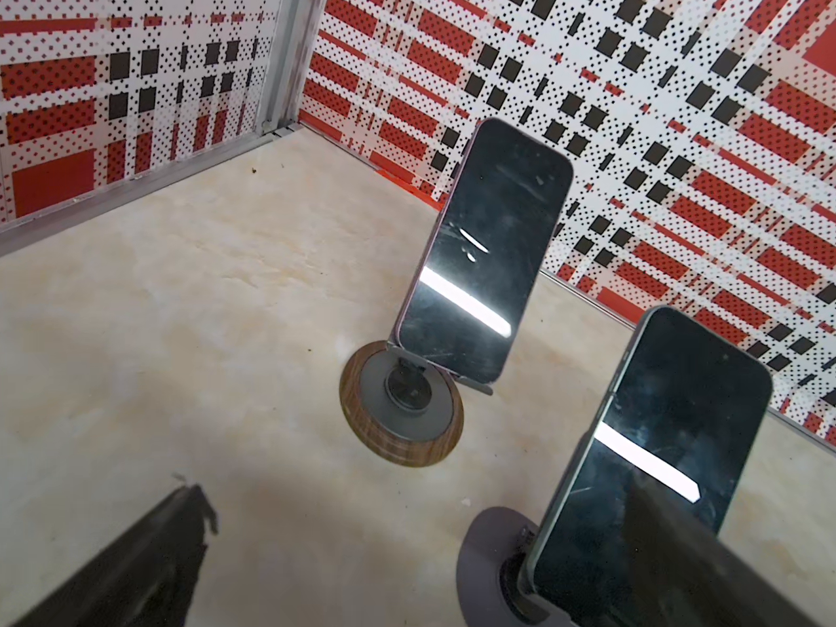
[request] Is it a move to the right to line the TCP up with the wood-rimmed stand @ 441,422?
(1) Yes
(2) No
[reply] (1) Yes
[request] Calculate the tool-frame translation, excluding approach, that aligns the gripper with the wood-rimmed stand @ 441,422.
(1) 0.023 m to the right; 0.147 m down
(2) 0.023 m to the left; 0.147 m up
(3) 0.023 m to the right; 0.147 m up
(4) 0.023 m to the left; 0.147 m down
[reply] (1) 0.023 m to the right; 0.147 m down
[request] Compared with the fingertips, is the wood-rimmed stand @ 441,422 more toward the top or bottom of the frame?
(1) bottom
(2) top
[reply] (2) top
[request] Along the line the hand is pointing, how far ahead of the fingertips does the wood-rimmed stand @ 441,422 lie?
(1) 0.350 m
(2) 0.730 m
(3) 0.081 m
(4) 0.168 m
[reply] (4) 0.168 m
